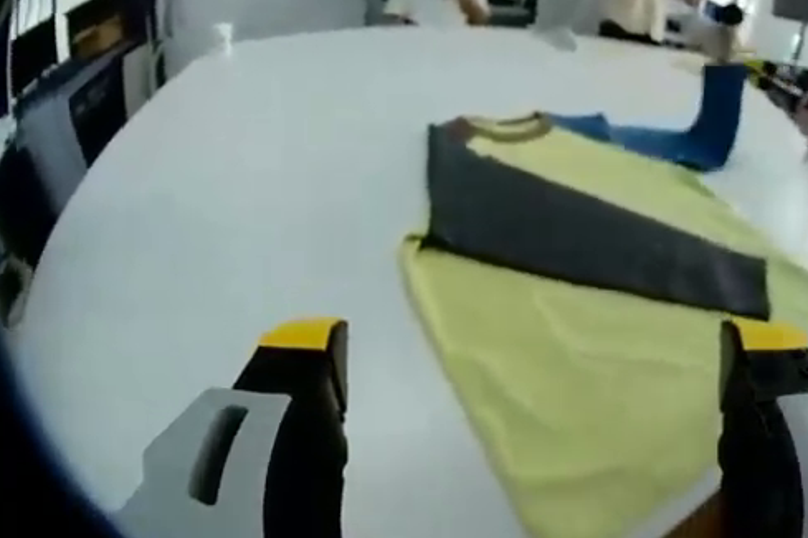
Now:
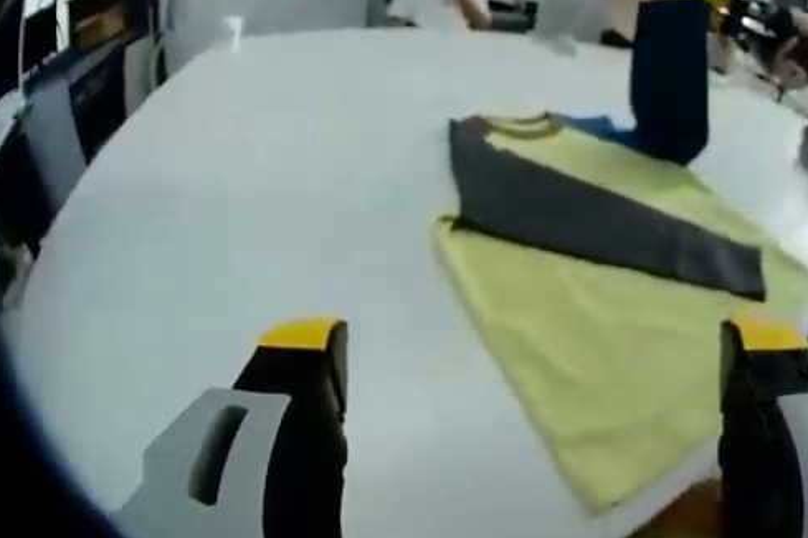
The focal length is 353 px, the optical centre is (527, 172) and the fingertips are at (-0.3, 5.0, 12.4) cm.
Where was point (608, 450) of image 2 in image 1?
[575, 498]
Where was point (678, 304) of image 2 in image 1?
[668, 330]
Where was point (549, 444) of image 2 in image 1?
[508, 492]
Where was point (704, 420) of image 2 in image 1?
[689, 462]
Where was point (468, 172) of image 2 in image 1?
[443, 184]
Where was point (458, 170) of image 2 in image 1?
[432, 183]
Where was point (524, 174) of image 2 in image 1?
[506, 183]
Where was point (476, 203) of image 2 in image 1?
[449, 219]
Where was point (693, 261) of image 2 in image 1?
[689, 279]
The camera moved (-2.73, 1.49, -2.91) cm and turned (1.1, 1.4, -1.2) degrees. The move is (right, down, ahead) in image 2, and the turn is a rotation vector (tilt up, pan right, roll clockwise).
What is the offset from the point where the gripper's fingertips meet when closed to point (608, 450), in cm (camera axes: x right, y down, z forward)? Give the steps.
Match in image 1: (575, 498)
Lens distortion: too large to triangulate
Estimated depth ≈ 14.9 cm
Right of the camera ≈ 4.6 cm
Down from the camera ≈ 15.6 cm
From the fingertips = (right, down, depth) - fingertips = (4.6, 15.6, 14.9) - (-0.3, 5.0, 12.4) = (4.9, 10.6, 2.5) cm
Would the fingertips close on that exact spot? no
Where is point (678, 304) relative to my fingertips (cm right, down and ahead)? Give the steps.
Match in image 1: (668, 330)
Lens distortion: too large to triangulate
Estimated depth ≈ 25.6 cm
Right of the camera ≈ 12.4 cm
Down from the camera ≈ 10.8 cm
From the fingertips = (right, down, depth) - fingertips = (12.4, 10.8, 25.6) - (-0.3, 5.0, 12.4) = (12.7, 5.8, 13.2) cm
Would the fingertips close on that exact spot? no
